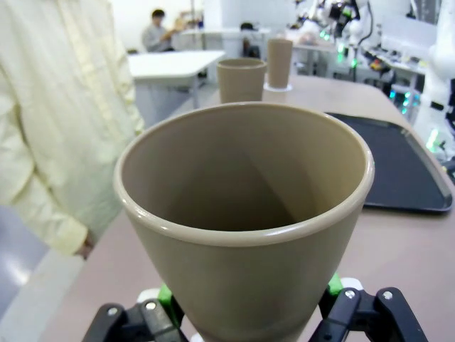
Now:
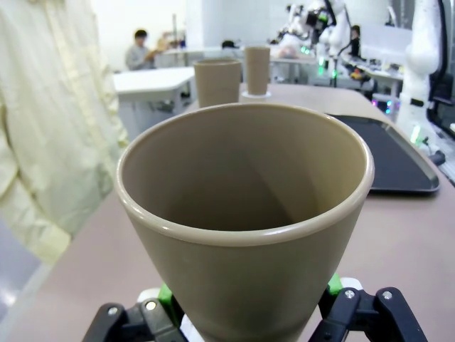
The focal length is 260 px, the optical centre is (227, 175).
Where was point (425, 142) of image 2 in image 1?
[442, 146]
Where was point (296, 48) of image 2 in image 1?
[316, 35]
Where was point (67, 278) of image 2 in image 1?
[88, 287]
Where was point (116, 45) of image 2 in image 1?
[132, 24]
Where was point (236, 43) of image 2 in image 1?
[255, 26]
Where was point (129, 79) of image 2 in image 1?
[146, 62]
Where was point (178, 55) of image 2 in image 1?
[196, 36]
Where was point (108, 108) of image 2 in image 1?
[124, 98]
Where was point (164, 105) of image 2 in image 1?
[181, 86]
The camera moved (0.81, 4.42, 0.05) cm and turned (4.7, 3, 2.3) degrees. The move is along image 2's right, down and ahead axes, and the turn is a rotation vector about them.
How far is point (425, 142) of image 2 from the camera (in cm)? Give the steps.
Same point in image 1: (442, 146)
Lens distortion: too large to triangulate
Depth ~ 74.4 cm
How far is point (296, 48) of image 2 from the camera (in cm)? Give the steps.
Same point in image 1: (316, 35)
Lens distortion: too large to triangulate
Depth ~ 195.5 cm
